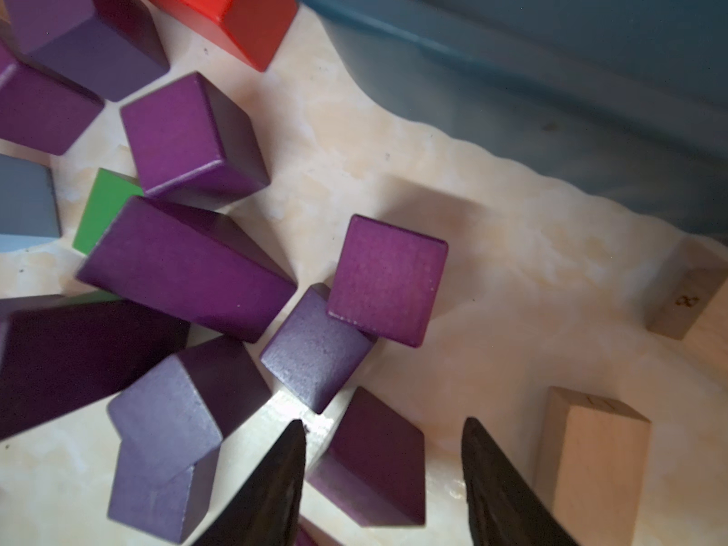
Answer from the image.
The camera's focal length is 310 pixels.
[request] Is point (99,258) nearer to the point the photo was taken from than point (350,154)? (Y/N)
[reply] Y.
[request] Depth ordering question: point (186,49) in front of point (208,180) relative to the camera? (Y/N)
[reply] N.
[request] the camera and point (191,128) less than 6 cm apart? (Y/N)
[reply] N.
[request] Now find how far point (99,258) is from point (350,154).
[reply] About 8.3 cm.
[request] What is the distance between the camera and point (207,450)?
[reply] About 9.8 cm.
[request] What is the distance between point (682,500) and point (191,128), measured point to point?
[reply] About 19.6 cm.
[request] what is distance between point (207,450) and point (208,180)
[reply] About 7.8 cm.
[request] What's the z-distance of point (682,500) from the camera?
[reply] About 10.0 cm.
